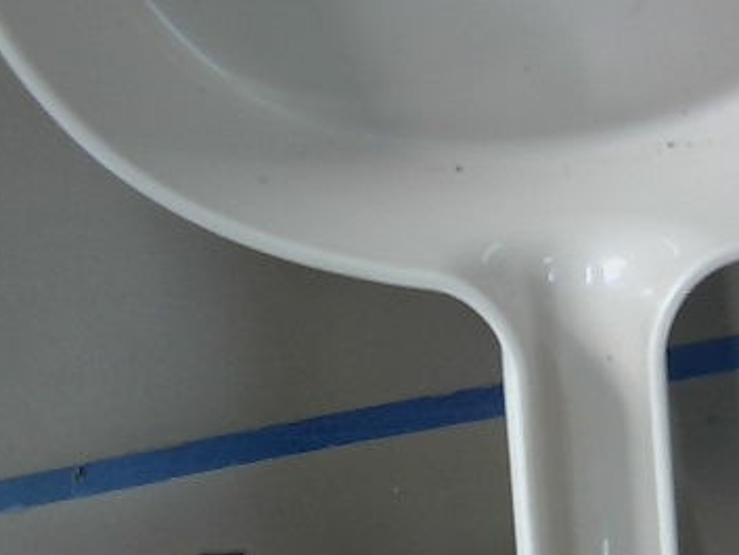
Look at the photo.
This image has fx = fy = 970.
Input: distance from camera to the spot at pixel (128, 97)?
Output: 20.5 cm or so.
Input: between the spot at pixel (729, 533) and the spot at pixel (637, 543) which is further from camera
Output: The spot at pixel (729, 533), I'd say.
Input: What depth would a depth sensor at the camera report for the spot at pixel (308, 202)?
Output: Roughly 20.9 cm.
Input: Depth to the spot at pixel (229, 30), please.
Output: Estimated at 22.4 cm.
Input: Tell me the distance between the spot at pixel (128, 97) and the spot at pixel (438, 210).
Output: roughly 6.7 cm
Input: Straight-line distance, the spot at pixel (637, 543) to the spot at pixel (308, 202)?
Output: Just about 9.7 cm.
